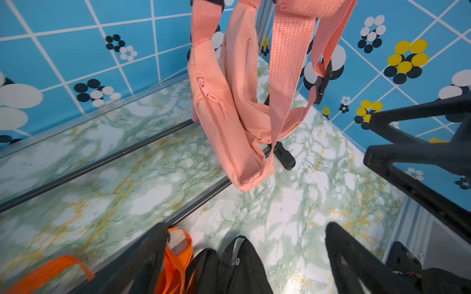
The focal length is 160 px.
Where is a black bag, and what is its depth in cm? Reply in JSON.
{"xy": [231, 275], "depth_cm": 31.4}
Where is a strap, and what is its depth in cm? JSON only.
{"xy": [48, 270], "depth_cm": 26.7}
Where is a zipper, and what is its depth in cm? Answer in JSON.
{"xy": [208, 95], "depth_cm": 31.4}
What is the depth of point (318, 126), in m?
0.57
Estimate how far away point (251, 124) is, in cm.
35.5
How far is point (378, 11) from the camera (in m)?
0.41
